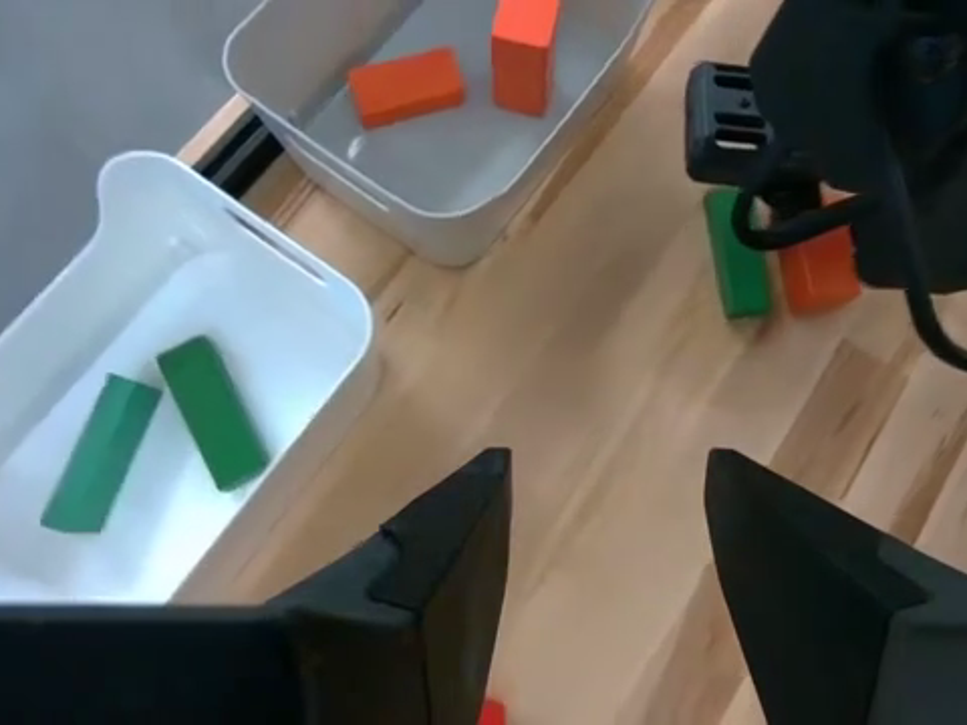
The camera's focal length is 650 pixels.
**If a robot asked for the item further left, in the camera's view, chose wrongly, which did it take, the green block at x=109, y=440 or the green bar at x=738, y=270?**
The green bar

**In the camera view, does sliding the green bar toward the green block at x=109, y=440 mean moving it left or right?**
Left

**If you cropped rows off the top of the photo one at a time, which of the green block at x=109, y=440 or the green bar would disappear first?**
The green bar

